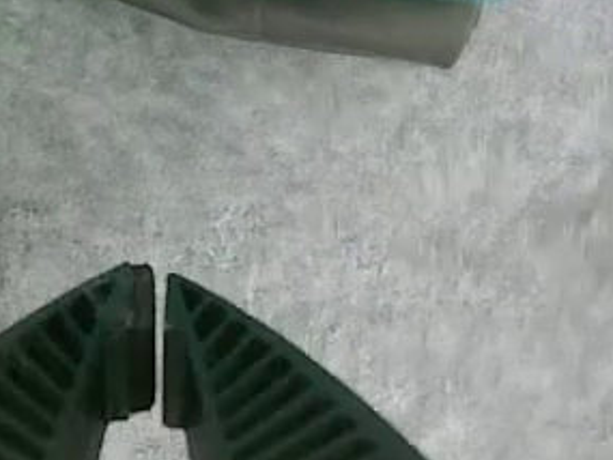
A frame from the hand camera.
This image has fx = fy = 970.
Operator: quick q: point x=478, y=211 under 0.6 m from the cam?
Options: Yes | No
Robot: Yes
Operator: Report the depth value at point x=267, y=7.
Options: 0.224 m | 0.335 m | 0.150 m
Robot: 0.224 m
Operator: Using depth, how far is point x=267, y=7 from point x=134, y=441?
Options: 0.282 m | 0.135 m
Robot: 0.135 m
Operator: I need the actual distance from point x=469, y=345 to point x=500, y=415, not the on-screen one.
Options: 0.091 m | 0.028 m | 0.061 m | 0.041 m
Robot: 0.028 m
